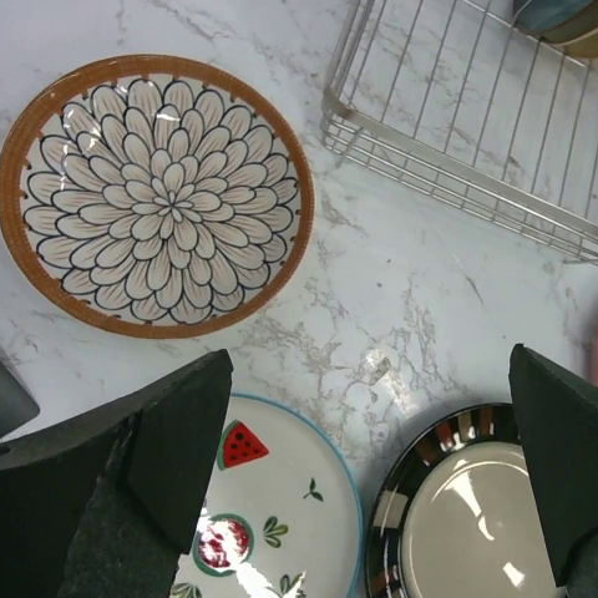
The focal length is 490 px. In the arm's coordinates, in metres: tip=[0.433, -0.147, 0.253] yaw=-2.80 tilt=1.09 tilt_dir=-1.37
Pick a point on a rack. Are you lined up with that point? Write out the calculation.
Rack: pixel (454, 105)
Where the gripper would land, going straight down: (292, 382)
Error right in the image ≈ 0.142 m
Error up in the image ≈ 0.257 m
Image right, in the arm's axes = (cos(yaw), sin(yaw)) = (cos(-2.80), sin(-2.80)) = (-0.942, -0.335)
Image up, in the arm's axes = (-sin(yaw), cos(yaw)) = (0.335, -0.942)
Move = error right * image right + error up * image up = 0.142 * (-0.942, -0.335) + 0.257 * (0.335, -0.942) = (-0.048, -0.290) m
Goal = tip + move = (0.433, -0.147) + (-0.048, -0.290) = (0.385, -0.437) m
Distance to move = sqrt((-0.048)^2 + (-0.290)^2) = 0.294 m
Lined up (within 0.02 m)? 0.294 >= 0.02, so no
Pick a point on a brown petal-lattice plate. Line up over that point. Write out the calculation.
Brown petal-lattice plate: pixel (155, 192)
Where the gripper would land, going straight down: (292, 382)
Error right in the image ≈ -0.106 m
Error up in the image ≈ 0.137 m
Image right, in the arm's axes = (cos(yaw), sin(yaw)) = (cos(-2.80), sin(-2.80)) = (-0.942, -0.335)
Image up, in the arm's axes = (-sin(yaw), cos(yaw)) = (0.335, -0.942)
Move = error right * image right + error up * image up = -0.106 * (-0.942, -0.335) + 0.137 * (0.335, -0.942) = (0.146, -0.094) m
Goal = tip + move = (0.433, -0.147) + (0.146, -0.094) = (0.579, -0.241) m
Distance to move = sqrt(0.146^2 + (-0.094)^2) = 0.174 m
Lined up already (within 0.02 m)? 0.174 >= 0.02, so no
